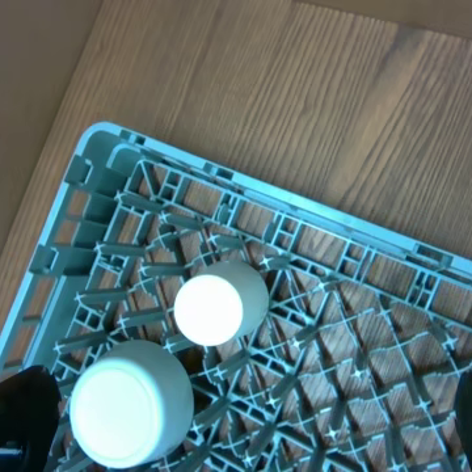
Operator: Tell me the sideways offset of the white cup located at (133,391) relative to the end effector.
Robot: Looks like 0.112 m to the left.
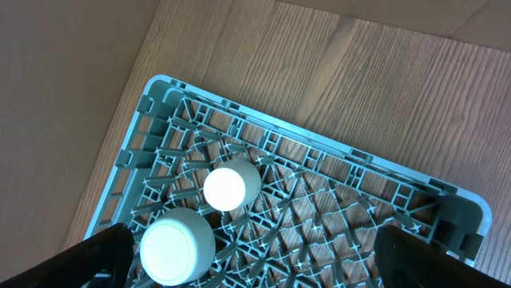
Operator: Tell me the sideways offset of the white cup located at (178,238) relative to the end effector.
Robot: Looks like 0.112 m to the left.
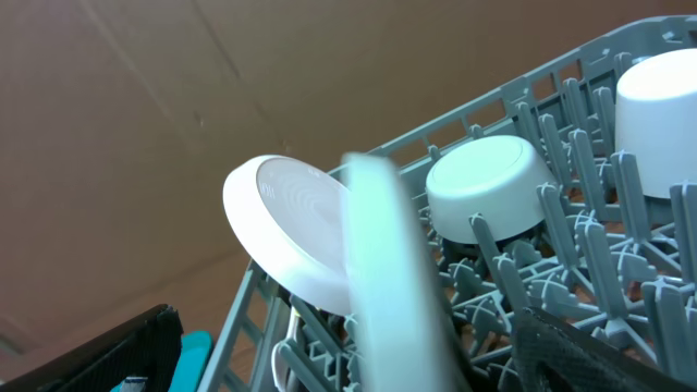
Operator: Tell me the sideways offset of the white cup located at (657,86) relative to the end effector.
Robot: Looks like 0.201 m to the right.
